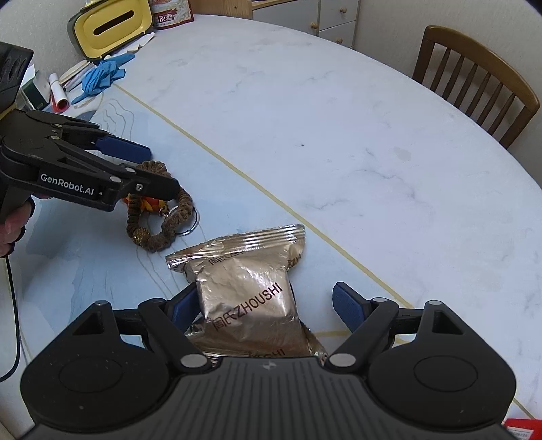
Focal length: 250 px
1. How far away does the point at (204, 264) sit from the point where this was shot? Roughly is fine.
Depth: 133 millimeters.
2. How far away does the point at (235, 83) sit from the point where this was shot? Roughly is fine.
Depth: 291 millimeters.
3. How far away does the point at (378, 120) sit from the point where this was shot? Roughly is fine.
Depth: 252 millimeters.
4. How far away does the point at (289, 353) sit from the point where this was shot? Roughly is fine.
Depth: 113 millimeters.
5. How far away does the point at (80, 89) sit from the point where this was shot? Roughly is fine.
Depth: 345 millimeters.
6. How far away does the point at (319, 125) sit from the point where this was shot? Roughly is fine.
Depth: 248 millimeters.
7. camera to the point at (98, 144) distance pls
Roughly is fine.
Approximately 181 millimeters.
